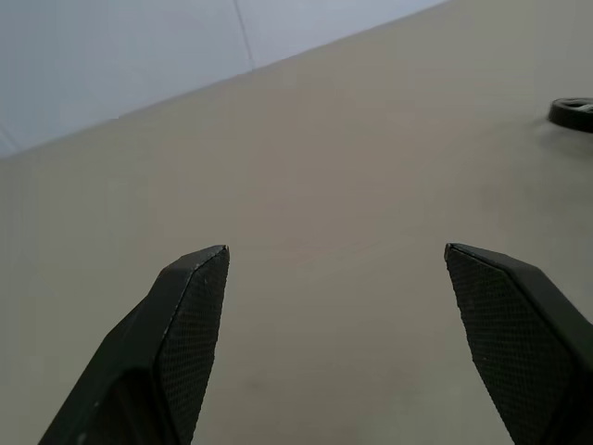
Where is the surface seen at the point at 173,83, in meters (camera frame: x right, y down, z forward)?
(-0.187, -0.221, 0.581)

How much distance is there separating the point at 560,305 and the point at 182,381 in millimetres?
70

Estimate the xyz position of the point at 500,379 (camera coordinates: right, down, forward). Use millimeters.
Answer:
(45, 33, 76)

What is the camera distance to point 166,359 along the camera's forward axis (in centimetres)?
6.1

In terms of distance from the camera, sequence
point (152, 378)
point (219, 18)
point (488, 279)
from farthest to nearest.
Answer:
1. point (219, 18)
2. point (488, 279)
3. point (152, 378)

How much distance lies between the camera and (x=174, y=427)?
0.063m

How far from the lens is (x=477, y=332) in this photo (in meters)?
0.086

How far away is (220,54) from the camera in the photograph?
580 mm

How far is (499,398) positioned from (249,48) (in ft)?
2.014

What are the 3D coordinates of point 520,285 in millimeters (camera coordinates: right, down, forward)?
(45, 12, 70)

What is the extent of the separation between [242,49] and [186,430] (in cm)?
61.1

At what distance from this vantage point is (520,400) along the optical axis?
0.069 meters

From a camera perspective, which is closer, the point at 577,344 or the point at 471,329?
the point at 577,344

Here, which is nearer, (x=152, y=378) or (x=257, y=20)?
(x=152, y=378)

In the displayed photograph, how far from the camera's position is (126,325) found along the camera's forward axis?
0.210 ft

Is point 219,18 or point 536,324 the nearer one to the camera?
point 536,324

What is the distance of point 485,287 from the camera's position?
8.2 centimetres

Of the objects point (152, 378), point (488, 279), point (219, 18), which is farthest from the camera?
point (219, 18)

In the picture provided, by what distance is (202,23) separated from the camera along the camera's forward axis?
54.7cm

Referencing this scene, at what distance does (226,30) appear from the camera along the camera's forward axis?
563 millimetres

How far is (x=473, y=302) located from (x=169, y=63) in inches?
23.23
